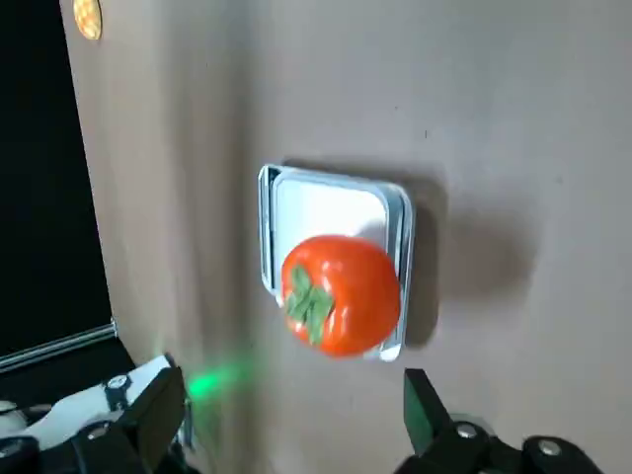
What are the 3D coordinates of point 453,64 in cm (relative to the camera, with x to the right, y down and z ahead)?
(8.9, -11.4, 24.8)

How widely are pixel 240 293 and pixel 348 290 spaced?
0.35 metres

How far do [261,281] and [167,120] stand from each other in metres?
0.34

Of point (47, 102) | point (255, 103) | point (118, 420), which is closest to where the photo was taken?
point (118, 420)

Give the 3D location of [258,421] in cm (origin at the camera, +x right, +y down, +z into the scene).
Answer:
(-9.2, 28.3, 59.0)

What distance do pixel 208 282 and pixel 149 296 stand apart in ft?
1.27

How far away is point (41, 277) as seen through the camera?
46.91 inches

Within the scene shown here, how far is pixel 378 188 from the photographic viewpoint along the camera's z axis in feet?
0.90

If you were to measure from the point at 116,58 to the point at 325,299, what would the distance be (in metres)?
0.80

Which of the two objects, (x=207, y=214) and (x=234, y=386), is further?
(x=234, y=386)

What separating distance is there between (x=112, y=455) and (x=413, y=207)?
0.24 metres

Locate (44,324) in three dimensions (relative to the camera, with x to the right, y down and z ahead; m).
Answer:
(-0.902, 0.284, 1.255)

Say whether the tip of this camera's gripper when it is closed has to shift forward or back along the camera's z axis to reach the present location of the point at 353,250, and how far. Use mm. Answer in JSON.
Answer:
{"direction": "forward", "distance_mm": 82}

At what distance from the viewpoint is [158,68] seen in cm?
61.9

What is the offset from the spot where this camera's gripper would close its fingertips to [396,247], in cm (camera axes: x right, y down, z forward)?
(6.6, -4.8, 12.3)

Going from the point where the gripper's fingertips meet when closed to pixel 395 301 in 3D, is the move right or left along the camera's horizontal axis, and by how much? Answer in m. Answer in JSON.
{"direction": "right", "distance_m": 0.058}

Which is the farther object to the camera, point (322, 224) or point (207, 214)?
point (207, 214)

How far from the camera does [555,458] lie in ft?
0.29

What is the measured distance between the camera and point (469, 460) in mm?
87

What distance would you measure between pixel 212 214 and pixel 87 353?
1.13 m

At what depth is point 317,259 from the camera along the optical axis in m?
0.24

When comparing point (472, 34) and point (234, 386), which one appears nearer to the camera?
point (472, 34)

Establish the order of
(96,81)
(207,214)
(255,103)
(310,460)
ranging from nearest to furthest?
(255,103), (310,460), (207,214), (96,81)

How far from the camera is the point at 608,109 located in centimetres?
19.2

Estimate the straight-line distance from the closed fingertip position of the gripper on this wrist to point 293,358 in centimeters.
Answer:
33.1

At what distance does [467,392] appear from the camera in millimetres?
289

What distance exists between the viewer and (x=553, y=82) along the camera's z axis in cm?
20.8
